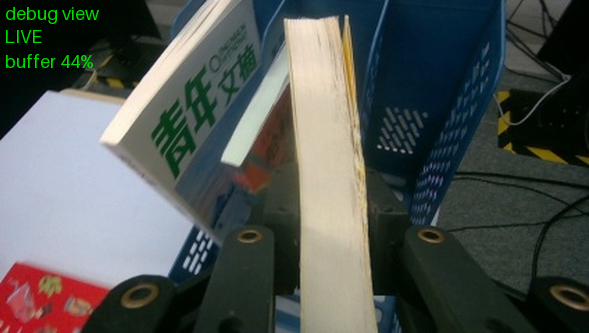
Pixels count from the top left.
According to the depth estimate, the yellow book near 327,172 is nine centimetres from the camera.
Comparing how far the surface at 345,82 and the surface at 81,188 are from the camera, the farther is the surface at 81,188.
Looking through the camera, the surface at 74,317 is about thirty-nine centimetres away.
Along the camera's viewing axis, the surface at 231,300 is five centimetres out.
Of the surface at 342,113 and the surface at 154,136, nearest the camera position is the surface at 342,113.
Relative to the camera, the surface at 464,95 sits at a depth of twenty-seven centimetres.
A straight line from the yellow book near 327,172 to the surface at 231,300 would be four centimetres long.
